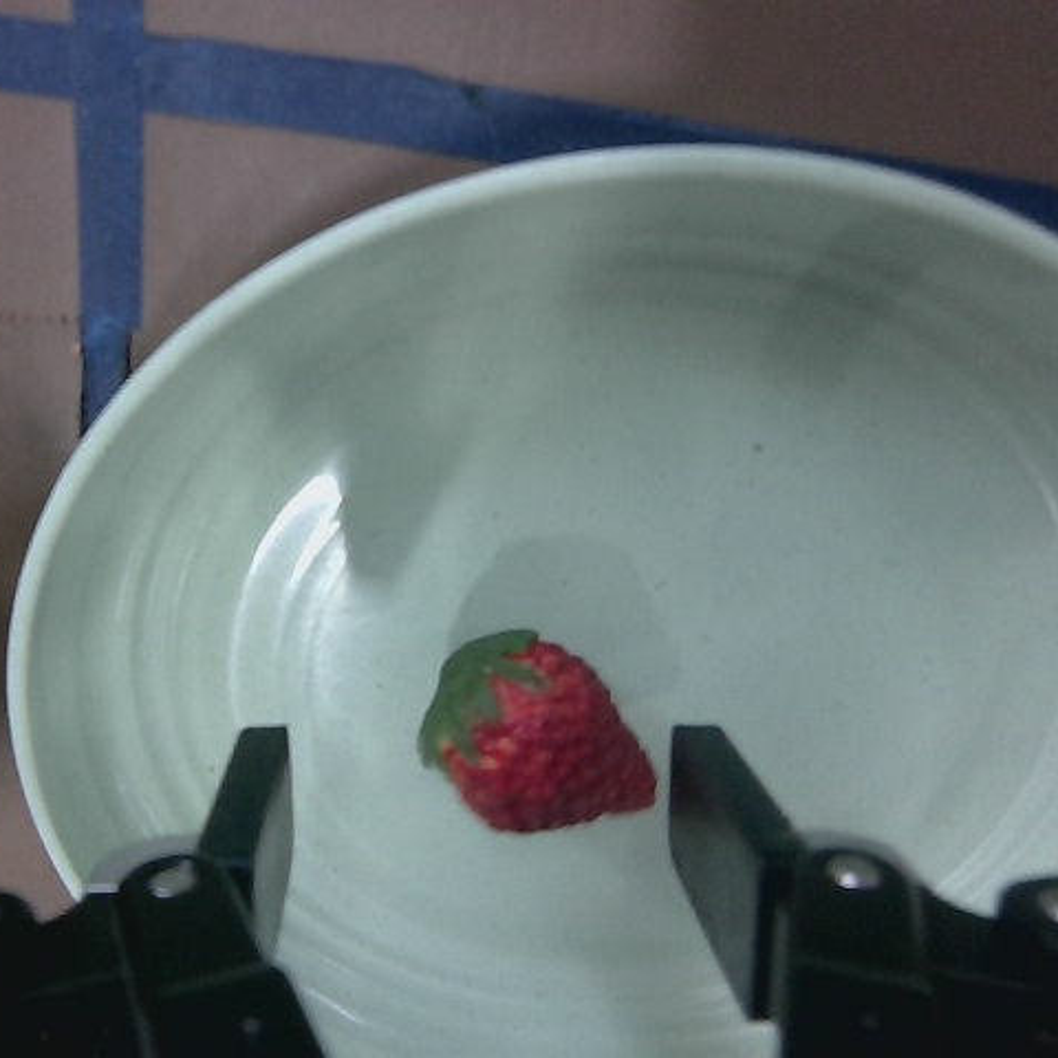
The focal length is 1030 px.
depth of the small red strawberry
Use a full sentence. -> The range from the camera to the small red strawberry is 16.9 cm.
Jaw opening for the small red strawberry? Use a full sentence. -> The true width of the small red strawberry is 3.1 cm.
